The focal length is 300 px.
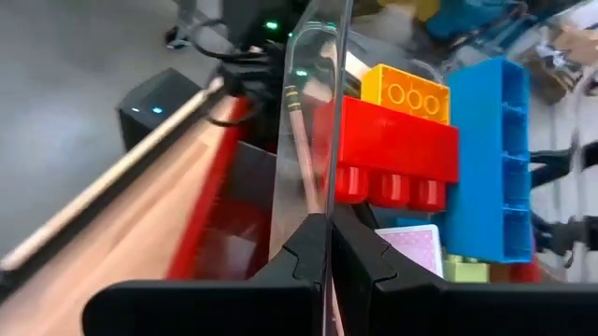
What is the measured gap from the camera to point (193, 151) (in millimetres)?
581

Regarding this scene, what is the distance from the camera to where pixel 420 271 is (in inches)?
2.45

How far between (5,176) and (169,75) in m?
0.767

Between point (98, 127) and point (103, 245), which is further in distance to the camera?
point (98, 127)

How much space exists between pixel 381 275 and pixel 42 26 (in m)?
2.013

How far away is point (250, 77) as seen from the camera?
33.2cm

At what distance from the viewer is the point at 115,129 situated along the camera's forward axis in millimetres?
1361

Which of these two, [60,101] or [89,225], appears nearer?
[89,225]

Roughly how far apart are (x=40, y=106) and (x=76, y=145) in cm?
23.4

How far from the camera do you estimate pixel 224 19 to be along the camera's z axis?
0.305 meters

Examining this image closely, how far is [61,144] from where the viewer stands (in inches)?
49.19

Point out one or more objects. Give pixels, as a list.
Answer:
- red block [397,148]

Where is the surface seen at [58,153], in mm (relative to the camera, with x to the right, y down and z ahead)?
(-997, -72, 1228)

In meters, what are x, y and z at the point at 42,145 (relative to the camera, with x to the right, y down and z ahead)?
(-1.056, -0.106, 1.220)

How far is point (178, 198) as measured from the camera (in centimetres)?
53.2

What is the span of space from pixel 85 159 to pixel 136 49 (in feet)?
2.225

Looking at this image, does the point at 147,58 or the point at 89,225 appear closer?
the point at 89,225

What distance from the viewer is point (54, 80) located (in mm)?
1357
